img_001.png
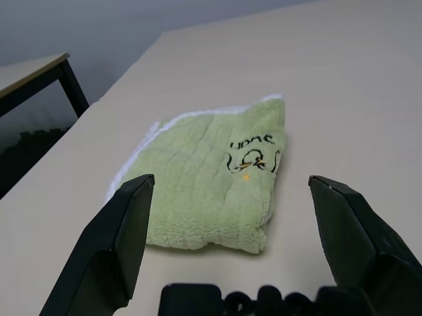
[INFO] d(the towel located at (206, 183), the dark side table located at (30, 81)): 951 millimetres
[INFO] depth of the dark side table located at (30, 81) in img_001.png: 902 millimetres
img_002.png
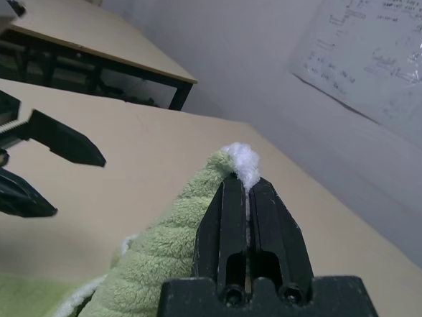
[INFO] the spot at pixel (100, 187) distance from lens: 463 millimetres
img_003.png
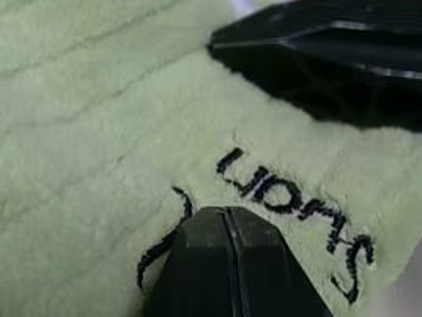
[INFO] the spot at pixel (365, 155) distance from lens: 149 millimetres
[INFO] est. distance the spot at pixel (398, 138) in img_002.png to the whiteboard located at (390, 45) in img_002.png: 423 millimetres
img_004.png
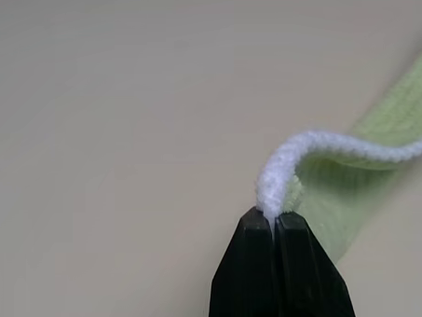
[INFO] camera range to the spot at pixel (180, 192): 362 millimetres
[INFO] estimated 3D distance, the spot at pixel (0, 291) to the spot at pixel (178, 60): 338 millimetres
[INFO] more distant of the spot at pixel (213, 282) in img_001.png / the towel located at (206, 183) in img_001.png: the towel located at (206, 183) in img_001.png
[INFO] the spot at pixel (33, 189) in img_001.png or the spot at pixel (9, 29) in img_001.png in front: the spot at pixel (33, 189) in img_001.png
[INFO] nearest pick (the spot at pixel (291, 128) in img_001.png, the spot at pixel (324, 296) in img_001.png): the spot at pixel (324, 296) in img_001.png
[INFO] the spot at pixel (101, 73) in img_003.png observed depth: 171 millimetres
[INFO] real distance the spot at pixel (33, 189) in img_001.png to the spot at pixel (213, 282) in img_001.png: 250 millimetres
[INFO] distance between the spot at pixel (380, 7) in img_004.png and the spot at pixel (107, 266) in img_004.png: 474 millimetres
